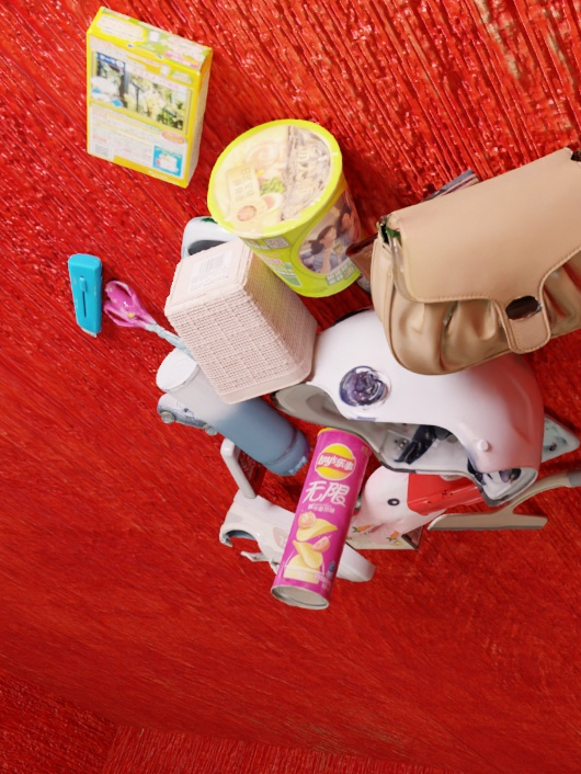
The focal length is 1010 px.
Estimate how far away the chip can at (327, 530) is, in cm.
120.0
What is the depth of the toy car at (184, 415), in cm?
122.9
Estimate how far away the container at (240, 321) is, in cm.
87.6
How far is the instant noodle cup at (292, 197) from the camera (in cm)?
82.6
